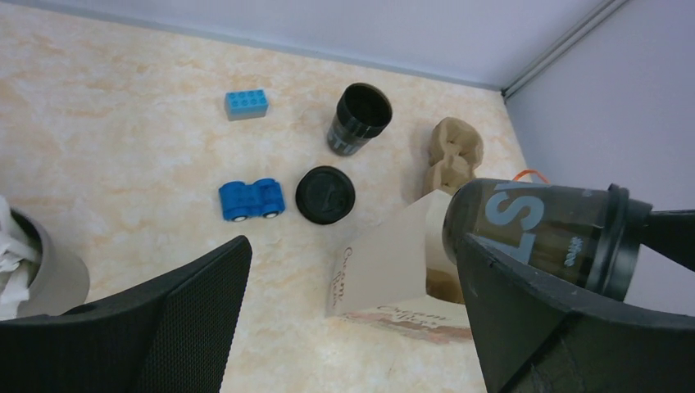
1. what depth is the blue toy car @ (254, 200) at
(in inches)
21.0 in
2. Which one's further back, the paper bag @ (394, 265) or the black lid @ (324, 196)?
the black lid
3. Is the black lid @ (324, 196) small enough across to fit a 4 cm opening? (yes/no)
no
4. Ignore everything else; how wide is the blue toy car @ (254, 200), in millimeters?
49 mm
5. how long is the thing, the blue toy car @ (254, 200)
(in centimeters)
9.4 cm
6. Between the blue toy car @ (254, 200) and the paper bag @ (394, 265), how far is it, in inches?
10.0 in
